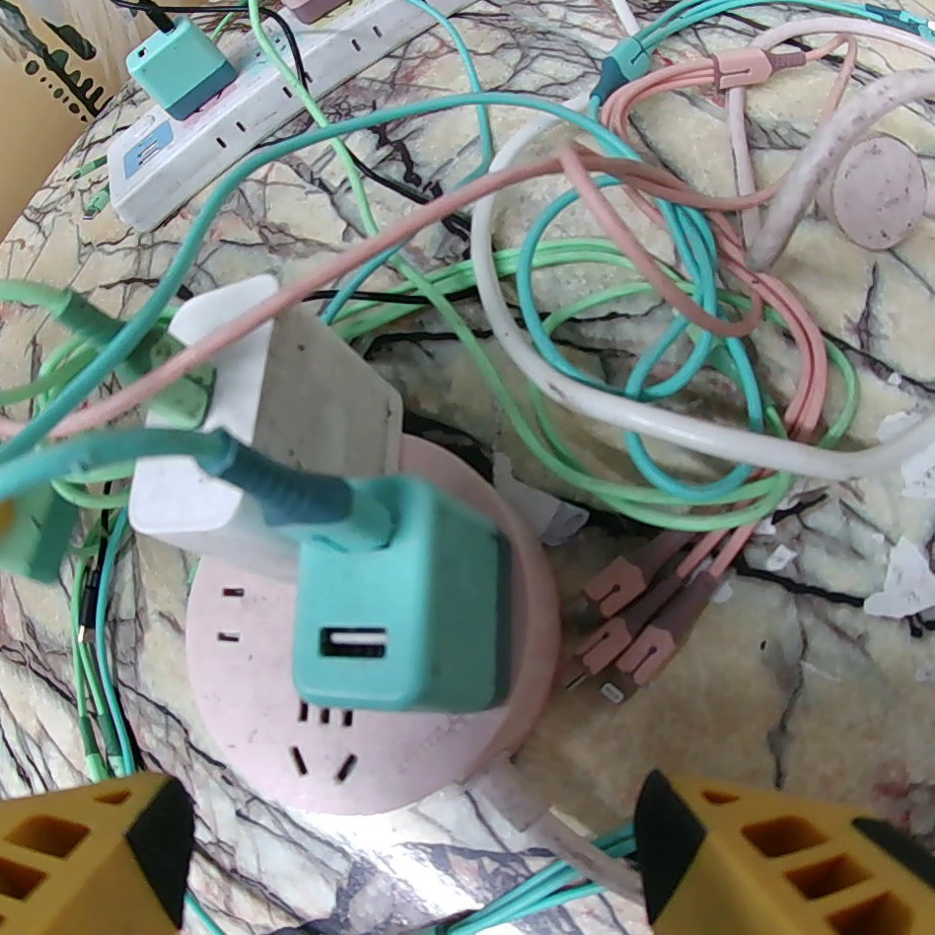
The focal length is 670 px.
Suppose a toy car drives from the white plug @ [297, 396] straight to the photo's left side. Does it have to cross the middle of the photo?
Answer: No
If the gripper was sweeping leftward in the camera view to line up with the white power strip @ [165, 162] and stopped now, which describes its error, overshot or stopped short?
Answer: Stopped short
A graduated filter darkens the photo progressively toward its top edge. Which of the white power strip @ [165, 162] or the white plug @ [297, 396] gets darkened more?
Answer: The white power strip
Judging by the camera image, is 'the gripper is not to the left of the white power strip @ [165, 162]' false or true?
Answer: True
